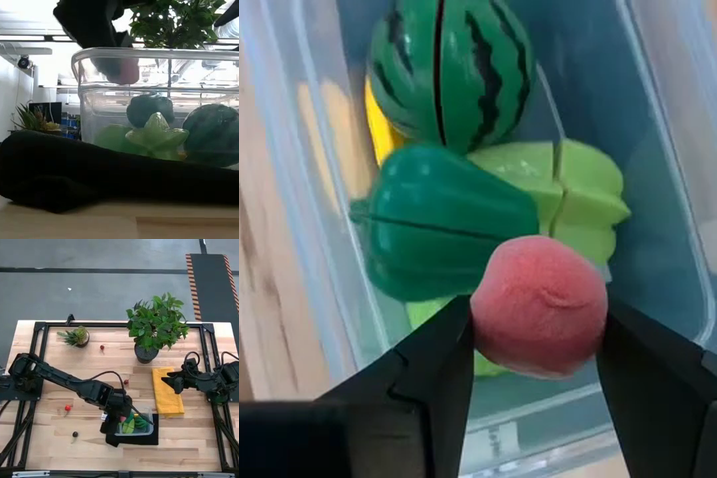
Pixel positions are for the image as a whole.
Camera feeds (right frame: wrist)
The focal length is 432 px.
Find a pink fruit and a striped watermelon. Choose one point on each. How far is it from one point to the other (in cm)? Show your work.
Pink fruit: at (538, 306), depth ~ 8.9 cm
Striped watermelon: at (450, 69), depth ~ 13.8 cm
Difference across the image ~ 7.3 cm
Depth difference = 13.8 - 8.9 = 4.9 cm
Distance = sqrt(difference across the image**2 + depth difference**2) = sqrt(7.3**2 + 4.9**2) = 8.8 cm
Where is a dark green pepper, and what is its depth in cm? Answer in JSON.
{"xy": [439, 222], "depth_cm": 12.1}
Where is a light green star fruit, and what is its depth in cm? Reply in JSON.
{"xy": [573, 200], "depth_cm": 15.7}
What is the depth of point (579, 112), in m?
0.193
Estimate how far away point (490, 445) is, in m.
0.194
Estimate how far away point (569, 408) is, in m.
0.197
